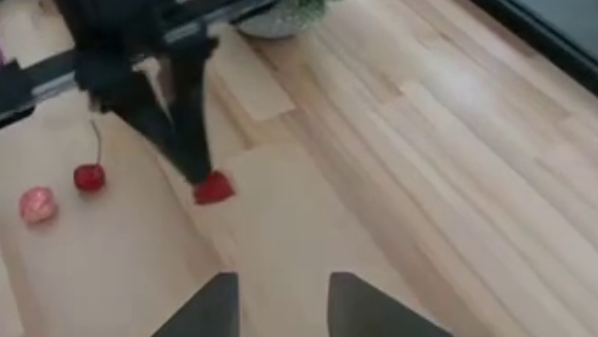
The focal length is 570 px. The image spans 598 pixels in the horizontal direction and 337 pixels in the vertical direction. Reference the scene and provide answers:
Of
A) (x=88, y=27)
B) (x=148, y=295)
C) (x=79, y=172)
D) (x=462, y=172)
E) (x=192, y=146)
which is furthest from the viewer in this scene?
(x=462, y=172)

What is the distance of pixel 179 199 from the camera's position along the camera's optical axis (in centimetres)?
44.6

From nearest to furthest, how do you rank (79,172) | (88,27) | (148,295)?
(88,27)
(148,295)
(79,172)

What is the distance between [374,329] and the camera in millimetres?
82

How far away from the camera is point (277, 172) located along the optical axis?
0.471 m

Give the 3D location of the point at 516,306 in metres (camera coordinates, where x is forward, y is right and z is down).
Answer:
(0.410, 0.150, 0.096)

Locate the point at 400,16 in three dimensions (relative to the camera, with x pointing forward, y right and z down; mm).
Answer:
(621, 105, -159)

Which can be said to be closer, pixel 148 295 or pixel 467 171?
pixel 148 295

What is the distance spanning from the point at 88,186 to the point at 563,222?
370mm

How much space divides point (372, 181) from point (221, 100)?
15.7 centimetres

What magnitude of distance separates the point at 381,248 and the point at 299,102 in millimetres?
165

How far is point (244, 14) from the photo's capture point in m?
0.331

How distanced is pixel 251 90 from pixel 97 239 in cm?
20.3

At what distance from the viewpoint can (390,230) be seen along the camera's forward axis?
0.443 metres

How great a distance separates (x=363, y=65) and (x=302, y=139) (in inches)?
4.60

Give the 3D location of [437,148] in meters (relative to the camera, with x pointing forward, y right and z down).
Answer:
(0.503, 0.116, -0.017)

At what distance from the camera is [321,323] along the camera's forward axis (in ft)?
1.272

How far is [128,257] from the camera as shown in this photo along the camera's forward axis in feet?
1.339

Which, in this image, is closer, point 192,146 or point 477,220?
point 192,146

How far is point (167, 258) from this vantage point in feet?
1.345

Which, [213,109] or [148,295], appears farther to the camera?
[213,109]

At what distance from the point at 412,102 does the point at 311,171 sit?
128mm

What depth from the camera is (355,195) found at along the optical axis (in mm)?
462
